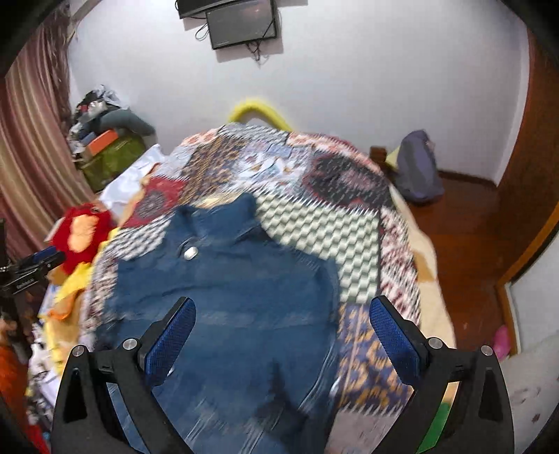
Check which of the spot at (x=384, y=185) and the point at pixel (x=190, y=252) is farther from the camera. Probably the spot at (x=384, y=185).
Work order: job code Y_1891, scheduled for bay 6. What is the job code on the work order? Y_1891
I need to know if the spot at (x=222, y=402) is closer than 20 inches to the camera. Yes or no? yes
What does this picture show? A gripper's black jaws point toward a dark blue garment spread over patchwork-patterned fabric in a cluttered room with pale walls.
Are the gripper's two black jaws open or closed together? The two jaws are open, with a wide gap between them.
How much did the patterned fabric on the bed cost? The photo can't show that.
